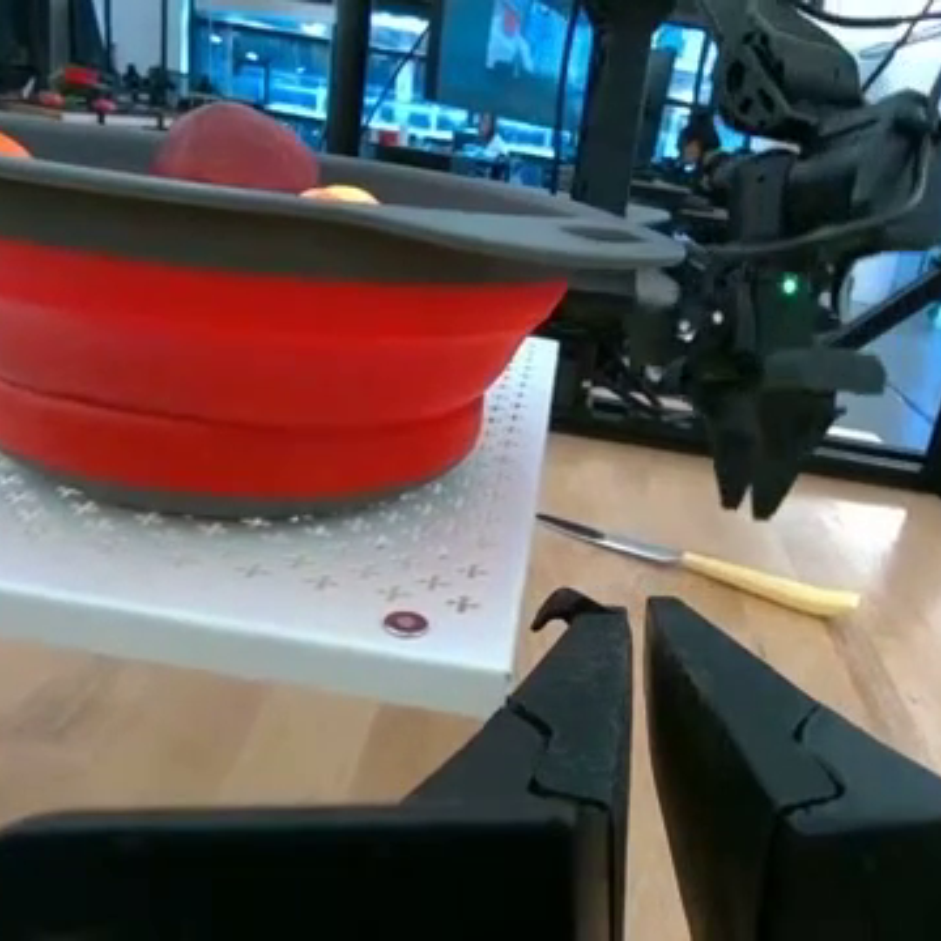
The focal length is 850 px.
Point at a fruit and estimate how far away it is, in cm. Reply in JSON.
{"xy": [228, 147], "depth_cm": 22.9}
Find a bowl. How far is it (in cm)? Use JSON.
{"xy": [236, 348], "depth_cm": 17.1}
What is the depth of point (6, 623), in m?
0.171
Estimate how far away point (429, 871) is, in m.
0.036
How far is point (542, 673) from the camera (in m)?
0.083
